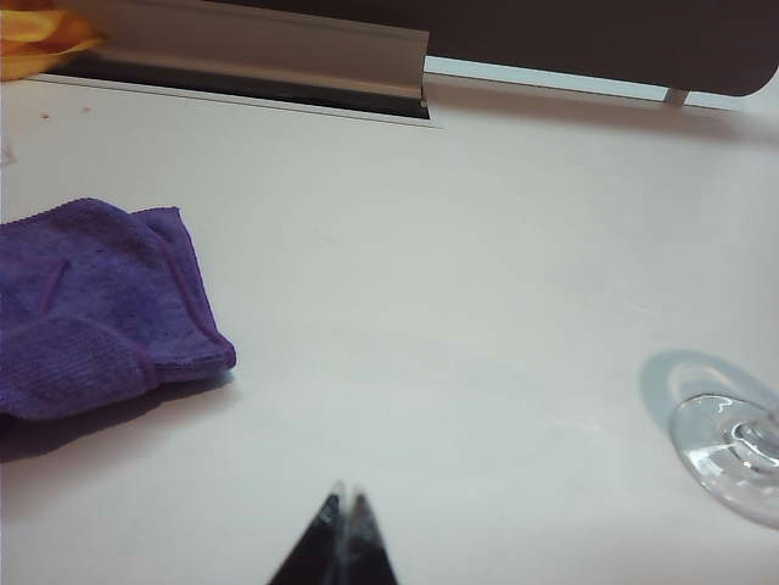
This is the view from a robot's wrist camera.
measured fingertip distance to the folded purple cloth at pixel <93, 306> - 8.9 inches.
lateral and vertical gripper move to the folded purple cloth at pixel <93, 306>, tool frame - Left: 5.6 inches, then down: 2.2 inches.
